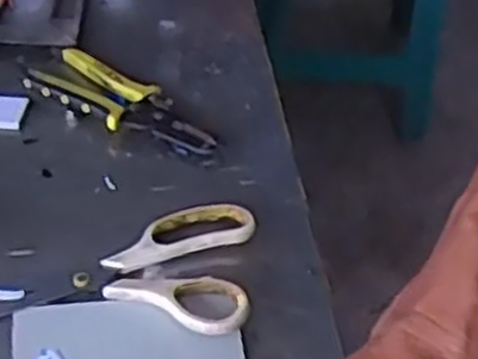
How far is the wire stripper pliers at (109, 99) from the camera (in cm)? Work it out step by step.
Edges: (23, 65), (215, 154)
Physical size across the view ≈ 15.9 cm
Size in pixels = √((215 - 23)² + (154 - 65)²) = 212 px
Focal length ≈ 900 px
Distance = focal length · physical size / size in pixels = 900 · 15.9 / 212 = 67.5 cm
